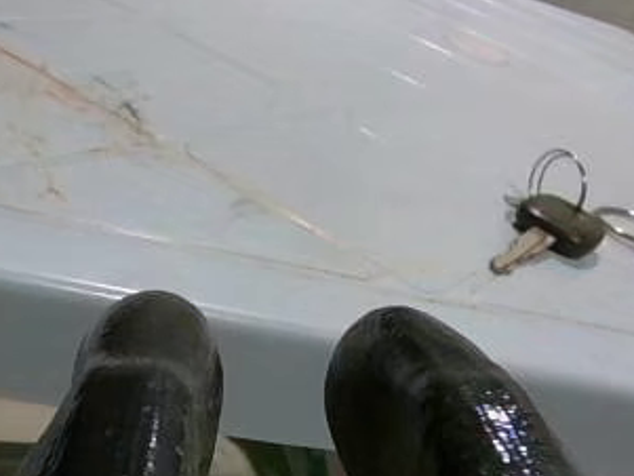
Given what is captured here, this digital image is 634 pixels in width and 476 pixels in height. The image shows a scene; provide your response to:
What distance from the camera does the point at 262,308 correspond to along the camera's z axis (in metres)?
0.226

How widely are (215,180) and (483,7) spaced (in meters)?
0.611

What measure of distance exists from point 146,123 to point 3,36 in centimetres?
7.4

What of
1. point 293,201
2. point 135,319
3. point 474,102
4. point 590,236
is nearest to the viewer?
point 135,319

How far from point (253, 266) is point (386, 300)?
41 mm

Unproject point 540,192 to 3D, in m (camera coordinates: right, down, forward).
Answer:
(0.092, -0.018, 0.368)

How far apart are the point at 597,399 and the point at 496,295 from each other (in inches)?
1.83

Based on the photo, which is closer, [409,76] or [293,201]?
[293,201]

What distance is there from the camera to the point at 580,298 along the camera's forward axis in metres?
0.314

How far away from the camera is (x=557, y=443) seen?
0.075 m

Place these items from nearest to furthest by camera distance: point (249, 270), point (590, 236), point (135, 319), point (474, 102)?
1. point (135, 319)
2. point (249, 270)
3. point (590, 236)
4. point (474, 102)

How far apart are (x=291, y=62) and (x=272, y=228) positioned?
19.6 centimetres

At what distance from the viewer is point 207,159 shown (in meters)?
0.299

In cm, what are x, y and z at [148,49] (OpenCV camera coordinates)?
(-7.5, -8.4, 38.0)

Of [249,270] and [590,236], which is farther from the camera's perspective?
[590,236]

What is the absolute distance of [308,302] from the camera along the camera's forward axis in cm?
24.0

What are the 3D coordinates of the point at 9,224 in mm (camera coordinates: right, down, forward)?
(-79, -4, 215)

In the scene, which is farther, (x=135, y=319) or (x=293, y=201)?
(x=293, y=201)

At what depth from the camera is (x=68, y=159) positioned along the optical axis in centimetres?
25.9

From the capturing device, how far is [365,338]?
0.098m

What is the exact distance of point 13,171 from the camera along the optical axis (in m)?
0.239

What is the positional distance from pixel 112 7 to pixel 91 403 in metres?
0.376

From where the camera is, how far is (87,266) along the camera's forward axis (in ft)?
0.698
